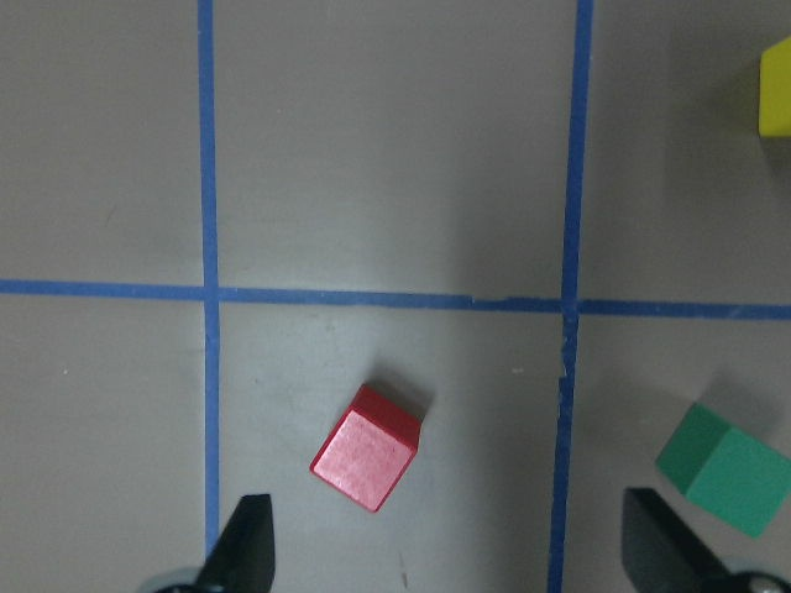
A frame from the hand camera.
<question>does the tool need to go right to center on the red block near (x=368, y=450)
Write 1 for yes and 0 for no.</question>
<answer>0</answer>
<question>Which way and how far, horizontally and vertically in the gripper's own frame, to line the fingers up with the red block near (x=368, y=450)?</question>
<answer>31 mm to the left and 52 mm down</answer>
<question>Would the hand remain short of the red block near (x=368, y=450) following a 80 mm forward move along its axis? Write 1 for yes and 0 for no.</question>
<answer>1</answer>
